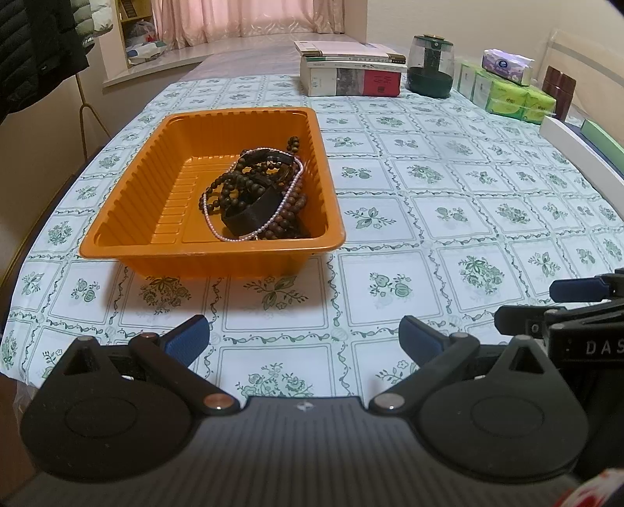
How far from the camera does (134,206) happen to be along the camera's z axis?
0.253 meters

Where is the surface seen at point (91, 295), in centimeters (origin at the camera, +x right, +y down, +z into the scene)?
(-21.3, 4.9, 23.0)

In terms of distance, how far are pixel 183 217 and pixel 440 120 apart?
486 mm

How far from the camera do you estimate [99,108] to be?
1239 mm

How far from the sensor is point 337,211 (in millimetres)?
217

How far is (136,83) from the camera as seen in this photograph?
1228 mm

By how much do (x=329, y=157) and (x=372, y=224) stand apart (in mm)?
138

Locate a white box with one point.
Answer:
[577, 144]

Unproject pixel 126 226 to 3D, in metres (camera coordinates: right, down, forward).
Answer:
(-0.168, -0.019, 0.237)

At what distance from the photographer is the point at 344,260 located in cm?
26.3

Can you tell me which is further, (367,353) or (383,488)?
(367,353)

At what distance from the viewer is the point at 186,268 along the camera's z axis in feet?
0.740

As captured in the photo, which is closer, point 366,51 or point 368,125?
point 368,125

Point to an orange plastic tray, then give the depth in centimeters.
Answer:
(117, 230), 22.3 centimeters

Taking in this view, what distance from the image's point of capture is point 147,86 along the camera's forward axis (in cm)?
125.4

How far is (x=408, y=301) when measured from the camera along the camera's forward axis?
0.764ft

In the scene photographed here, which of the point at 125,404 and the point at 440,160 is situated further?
the point at 440,160

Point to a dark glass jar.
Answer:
(431, 64)

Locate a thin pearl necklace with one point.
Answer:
(287, 195)

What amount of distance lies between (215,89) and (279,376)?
69.2 cm

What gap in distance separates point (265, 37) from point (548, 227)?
1935 millimetres
